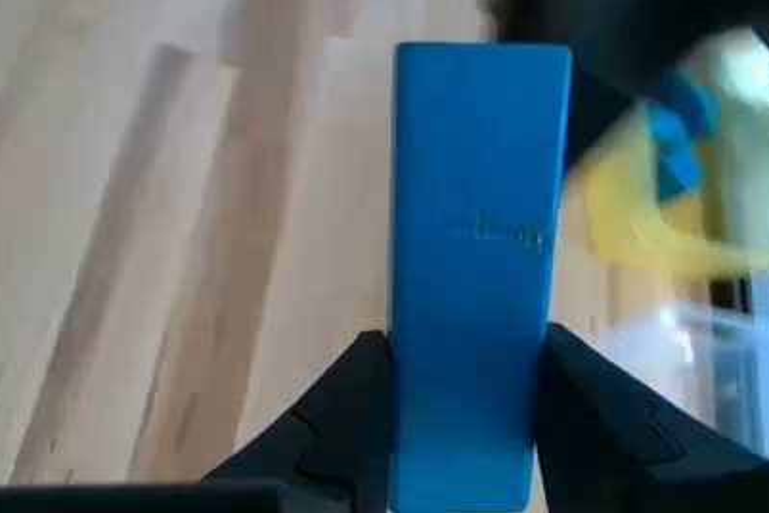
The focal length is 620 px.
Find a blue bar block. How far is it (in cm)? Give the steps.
Position in the image: (481, 230)
Opposite edges: (391, 278), (550, 282)
Size in pixels = √((550 - 391)² + (282 - 278)²) = 159 px
Actual size ≈ 2.3 cm
Distance = focal length × actual size / size in pixels = 620 × 2.3 / 159 = 9.0 cm
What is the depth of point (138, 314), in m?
0.294
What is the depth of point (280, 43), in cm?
36.8
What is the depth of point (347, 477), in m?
0.061
